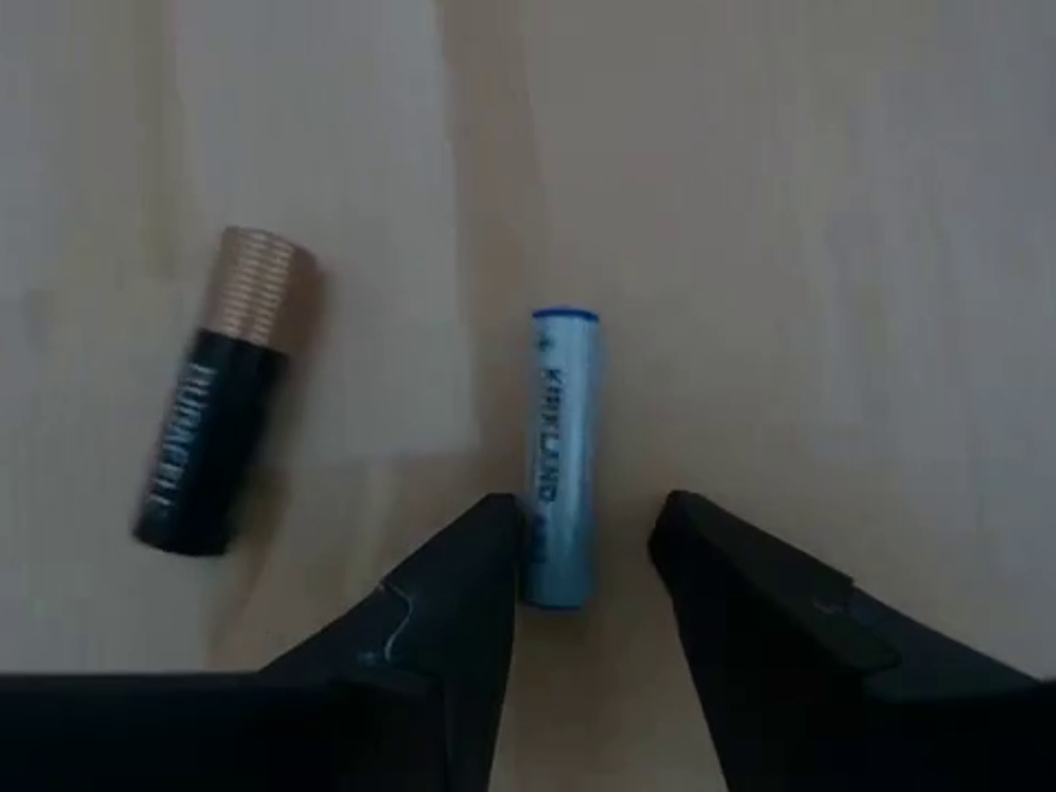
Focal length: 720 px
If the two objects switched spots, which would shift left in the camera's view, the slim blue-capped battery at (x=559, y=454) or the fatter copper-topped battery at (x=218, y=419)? The slim blue-capped battery
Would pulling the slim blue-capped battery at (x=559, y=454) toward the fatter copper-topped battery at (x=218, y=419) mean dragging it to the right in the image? No
